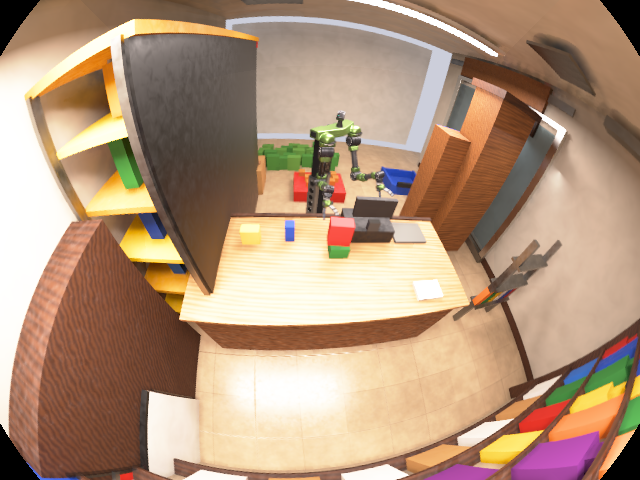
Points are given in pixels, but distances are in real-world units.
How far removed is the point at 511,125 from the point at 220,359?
422.2 centimetres

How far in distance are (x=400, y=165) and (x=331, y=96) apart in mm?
2647

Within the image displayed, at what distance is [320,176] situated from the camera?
205.8 cm

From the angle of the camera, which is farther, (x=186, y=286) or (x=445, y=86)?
(x=445, y=86)

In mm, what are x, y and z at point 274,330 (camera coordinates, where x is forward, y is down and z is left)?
(1628, 713, 358)

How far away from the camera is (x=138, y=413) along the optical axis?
76.4 centimetres

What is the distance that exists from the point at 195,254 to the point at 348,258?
118.4 centimetres

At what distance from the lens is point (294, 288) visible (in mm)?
1603

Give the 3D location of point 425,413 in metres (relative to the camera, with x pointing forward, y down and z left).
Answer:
(1.724, 1.910, -1.161)

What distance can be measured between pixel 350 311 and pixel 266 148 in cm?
414.0

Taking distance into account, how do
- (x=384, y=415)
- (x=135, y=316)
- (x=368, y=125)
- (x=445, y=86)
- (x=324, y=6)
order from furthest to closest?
(x=368, y=125) → (x=445, y=86) → (x=324, y=6) → (x=384, y=415) → (x=135, y=316)

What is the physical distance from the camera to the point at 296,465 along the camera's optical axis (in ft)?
4.342

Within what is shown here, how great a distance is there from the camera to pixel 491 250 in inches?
120.58

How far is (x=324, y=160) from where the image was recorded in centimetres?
189.1

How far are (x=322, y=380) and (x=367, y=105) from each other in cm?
640.1

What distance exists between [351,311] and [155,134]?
1563 mm

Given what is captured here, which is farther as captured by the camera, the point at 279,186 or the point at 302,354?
the point at 279,186

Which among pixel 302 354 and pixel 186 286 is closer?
pixel 186 286

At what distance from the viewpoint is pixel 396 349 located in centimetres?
225.8

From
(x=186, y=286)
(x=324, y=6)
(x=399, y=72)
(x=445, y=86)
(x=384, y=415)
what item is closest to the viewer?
(x=186, y=286)

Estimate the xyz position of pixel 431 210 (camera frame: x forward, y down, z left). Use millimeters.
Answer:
(2943, -430, -1625)

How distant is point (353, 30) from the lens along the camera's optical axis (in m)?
3.730

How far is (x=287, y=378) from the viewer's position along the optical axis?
6.418 feet
